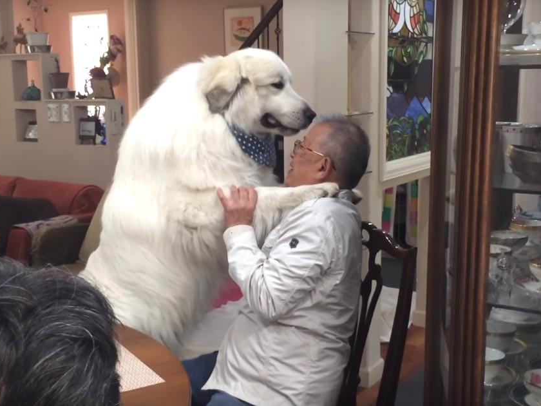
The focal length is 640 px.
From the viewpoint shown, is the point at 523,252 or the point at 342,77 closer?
the point at 523,252

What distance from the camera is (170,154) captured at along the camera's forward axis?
1.72 m

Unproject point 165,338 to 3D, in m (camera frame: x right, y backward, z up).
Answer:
(-0.30, -1.83, -0.39)

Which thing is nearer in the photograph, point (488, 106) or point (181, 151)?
point (488, 106)

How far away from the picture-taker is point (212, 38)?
6241 mm

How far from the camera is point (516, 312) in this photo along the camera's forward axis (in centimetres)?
149

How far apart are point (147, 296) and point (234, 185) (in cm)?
41

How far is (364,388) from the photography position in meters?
3.06

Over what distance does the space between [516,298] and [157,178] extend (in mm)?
963

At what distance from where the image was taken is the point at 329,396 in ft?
4.93

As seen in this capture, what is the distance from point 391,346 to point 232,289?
136 centimetres

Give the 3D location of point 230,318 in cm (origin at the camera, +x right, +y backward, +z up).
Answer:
(-15, -241, -44)

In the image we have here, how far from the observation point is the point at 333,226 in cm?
143

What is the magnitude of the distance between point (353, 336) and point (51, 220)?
2468mm

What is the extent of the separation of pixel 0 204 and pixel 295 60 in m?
2.41

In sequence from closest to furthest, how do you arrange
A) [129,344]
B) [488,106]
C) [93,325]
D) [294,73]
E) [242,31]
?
[93,325]
[488,106]
[129,344]
[294,73]
[242,31]

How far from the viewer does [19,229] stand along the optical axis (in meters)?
3.54

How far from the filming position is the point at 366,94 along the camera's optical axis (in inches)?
109

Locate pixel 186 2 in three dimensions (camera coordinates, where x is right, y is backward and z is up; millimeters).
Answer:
(-823, -6238, 1962)

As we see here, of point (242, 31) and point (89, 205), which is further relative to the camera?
point (242, 31)

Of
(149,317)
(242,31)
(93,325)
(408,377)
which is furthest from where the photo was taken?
(242,31)

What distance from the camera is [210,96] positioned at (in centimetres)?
174

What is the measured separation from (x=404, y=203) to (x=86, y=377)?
4901mm
